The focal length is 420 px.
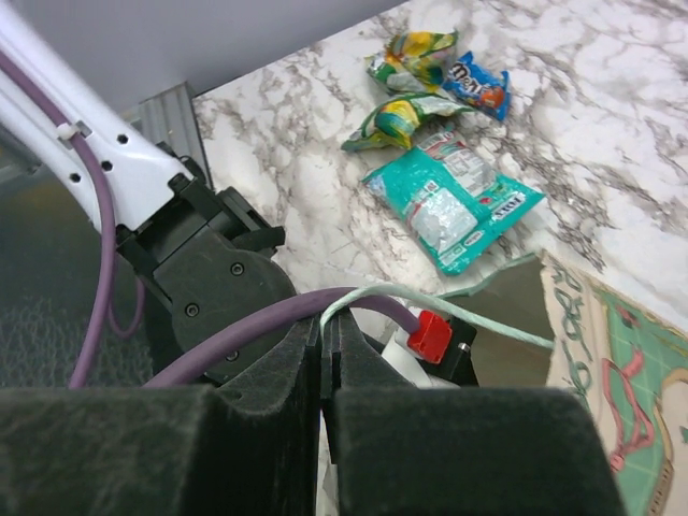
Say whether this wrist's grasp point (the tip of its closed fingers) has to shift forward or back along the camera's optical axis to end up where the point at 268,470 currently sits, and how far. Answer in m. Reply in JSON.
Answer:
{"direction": "back", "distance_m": 0.098}

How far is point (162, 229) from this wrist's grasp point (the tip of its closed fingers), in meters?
0.15

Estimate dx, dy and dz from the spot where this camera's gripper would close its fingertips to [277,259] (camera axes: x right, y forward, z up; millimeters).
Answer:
(-78, 381, 19)

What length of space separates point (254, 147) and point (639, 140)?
50.1 centimetres

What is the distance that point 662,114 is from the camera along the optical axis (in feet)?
1.64

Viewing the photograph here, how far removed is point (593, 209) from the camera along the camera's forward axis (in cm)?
46.6

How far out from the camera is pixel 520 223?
0.48 metres

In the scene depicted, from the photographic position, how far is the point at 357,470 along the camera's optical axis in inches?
1.22

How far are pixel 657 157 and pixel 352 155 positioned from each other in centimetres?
36.3

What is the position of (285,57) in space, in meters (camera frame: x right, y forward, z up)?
(-0.102, 0.709, 0.341)

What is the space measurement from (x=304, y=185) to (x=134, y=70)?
1.248 ft

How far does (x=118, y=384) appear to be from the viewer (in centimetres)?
50.1

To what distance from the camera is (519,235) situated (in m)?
0.47

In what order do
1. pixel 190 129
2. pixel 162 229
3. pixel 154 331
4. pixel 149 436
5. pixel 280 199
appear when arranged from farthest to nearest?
pixel 190 129, pixel 280 199, pixel 154 331, pixel 162 229, pixel 149 436

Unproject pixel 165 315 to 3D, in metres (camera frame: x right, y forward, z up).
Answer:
(-0.228, 0.531, -0.070)

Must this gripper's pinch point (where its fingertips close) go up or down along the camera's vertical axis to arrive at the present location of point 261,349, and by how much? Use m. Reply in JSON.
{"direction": "down", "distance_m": 0.020}

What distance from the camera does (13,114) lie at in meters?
0.22

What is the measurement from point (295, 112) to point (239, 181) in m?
0.14

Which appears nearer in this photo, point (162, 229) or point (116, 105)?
point (162, 229)

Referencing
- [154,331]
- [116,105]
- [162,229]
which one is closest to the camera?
[162,229]

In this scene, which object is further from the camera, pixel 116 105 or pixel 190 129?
pixel 116 105

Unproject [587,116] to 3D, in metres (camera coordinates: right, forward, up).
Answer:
(0.301, 0.521, 0.178)

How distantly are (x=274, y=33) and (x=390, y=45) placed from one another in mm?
252

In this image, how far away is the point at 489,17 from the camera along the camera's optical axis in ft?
2.10

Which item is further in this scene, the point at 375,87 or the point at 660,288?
the point at 375,87

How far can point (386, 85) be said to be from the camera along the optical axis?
1.799 ft

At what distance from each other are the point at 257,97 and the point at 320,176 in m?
0.21
